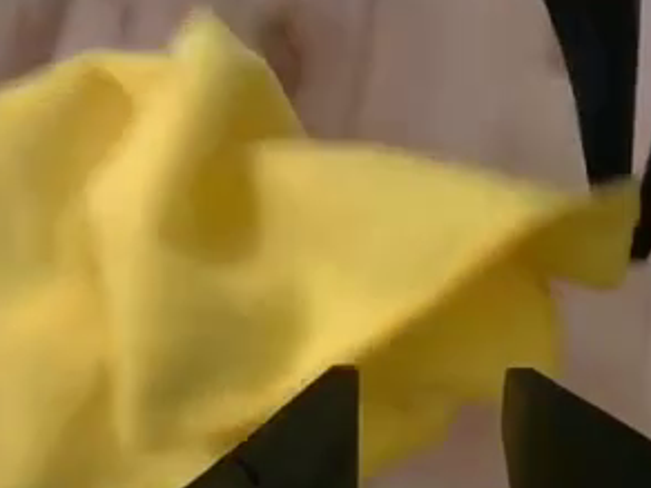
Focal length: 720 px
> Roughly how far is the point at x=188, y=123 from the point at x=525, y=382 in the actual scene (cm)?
That's roughly 12.9 centimetres.
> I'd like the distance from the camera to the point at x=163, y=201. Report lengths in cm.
Looks like 19.2 centimetres.
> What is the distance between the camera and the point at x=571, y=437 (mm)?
Looks like 76 millimetres.
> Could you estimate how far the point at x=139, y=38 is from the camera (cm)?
Roughly 23.7 centimetres.
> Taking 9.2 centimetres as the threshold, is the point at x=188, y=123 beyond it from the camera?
Yes
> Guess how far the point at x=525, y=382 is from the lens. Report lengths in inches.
Estimated at 3.7 inches.
